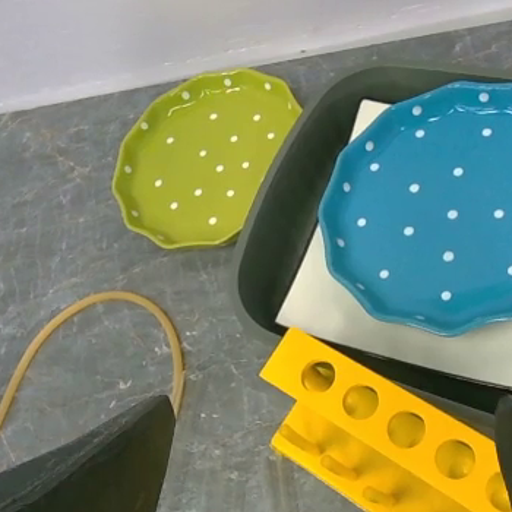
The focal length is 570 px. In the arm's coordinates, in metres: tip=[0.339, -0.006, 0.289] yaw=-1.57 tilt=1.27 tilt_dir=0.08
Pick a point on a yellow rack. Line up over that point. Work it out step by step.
Yellow rack: at (392, 452)
Going straight down, the gripper lands at: (435, 502)
Offset right in the picture ≈ -0.015 m
Offset up in the picture ≈ 0.022 m
Picture right, in the arm's axes = (cos(yaw), sin(yaw)) = (cos(-1.57), sin(-1.57)) = (0.001, -1.000)
Picture up, in the arm's axes = (-sin(yaw), cos(yaw)) = (1.000, 0.001)
Move = offset right × picture right + offset up × picture up = -0.015 × (0.001, -1.000) + 0.022 × (1.000, 0.001) = (0.022, 0.015) m
Target = tip + move = (0.339, -0.006) + (0.022, 0.015) = (0.361, 0.009) m
Distance to move = √(0.022² + 0.015²) = 0.027 m
Lined up to begin with (within 0.02 m)? 0.027 ≥ 0.02, so no
